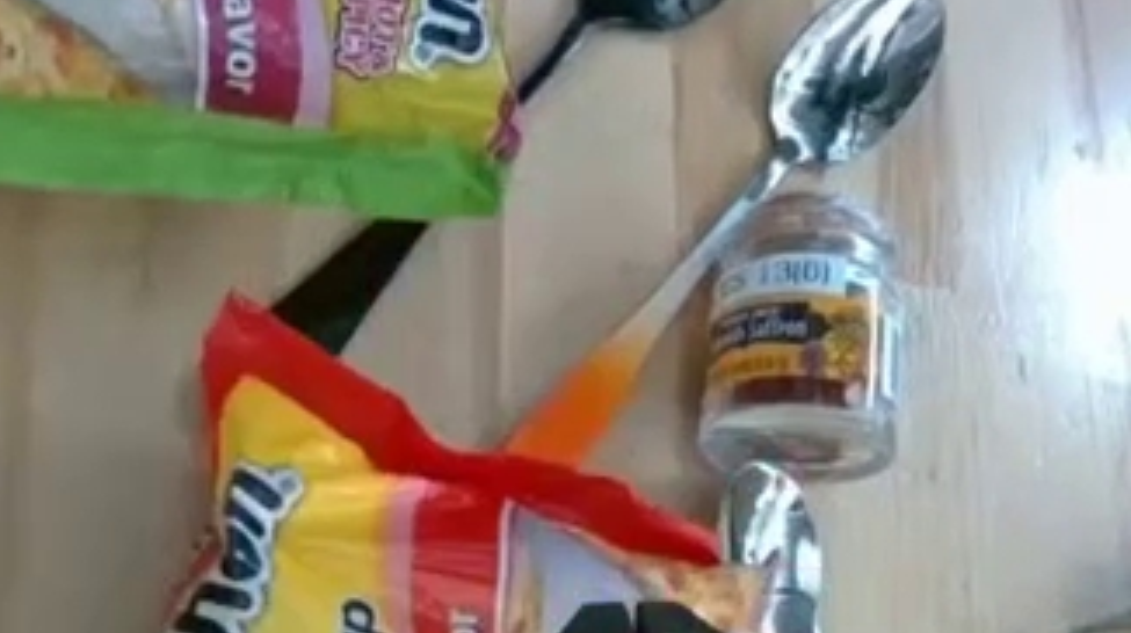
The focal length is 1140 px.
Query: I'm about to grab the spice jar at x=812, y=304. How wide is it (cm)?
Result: about 3.9 centimetres
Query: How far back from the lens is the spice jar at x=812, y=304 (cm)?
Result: about 23.3 centimetres
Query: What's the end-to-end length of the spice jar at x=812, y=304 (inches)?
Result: about 2.4 inches
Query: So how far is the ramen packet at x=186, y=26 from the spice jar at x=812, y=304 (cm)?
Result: about 12.9 centimetres
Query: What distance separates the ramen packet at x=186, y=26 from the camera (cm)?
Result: about 18.3 centimetres
